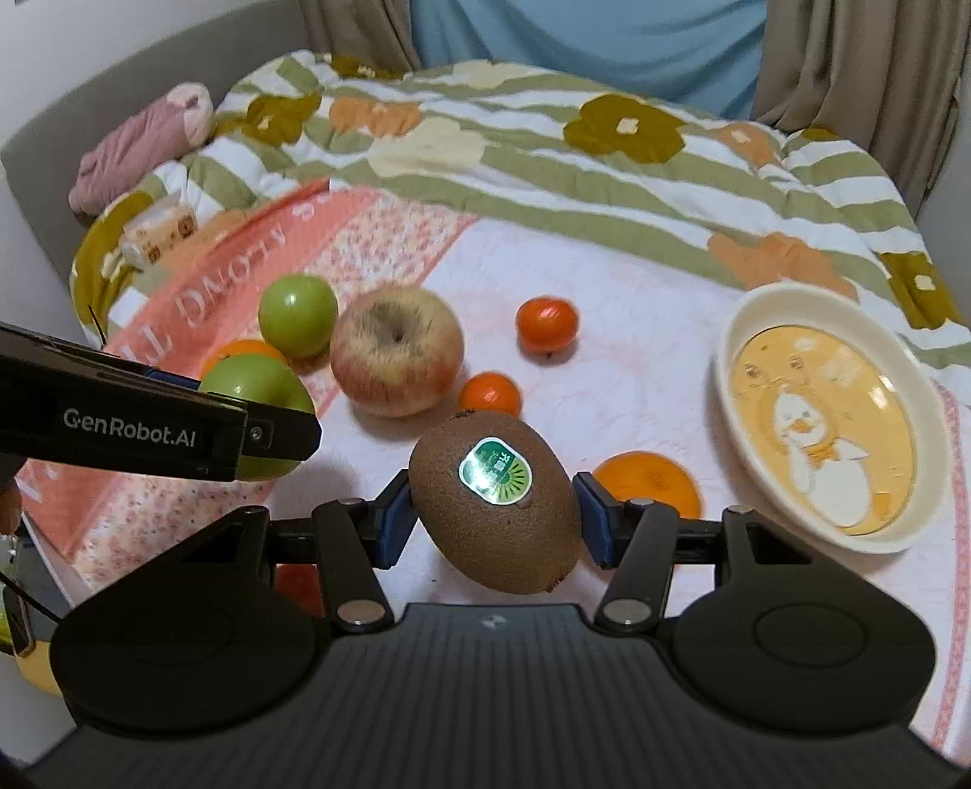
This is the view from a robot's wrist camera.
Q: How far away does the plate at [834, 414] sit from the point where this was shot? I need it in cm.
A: 23.6 centimetres or so.
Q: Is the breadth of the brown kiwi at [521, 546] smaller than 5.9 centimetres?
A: Yes.
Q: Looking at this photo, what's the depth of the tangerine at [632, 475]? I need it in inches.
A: Its depth is about 7.4 inches.
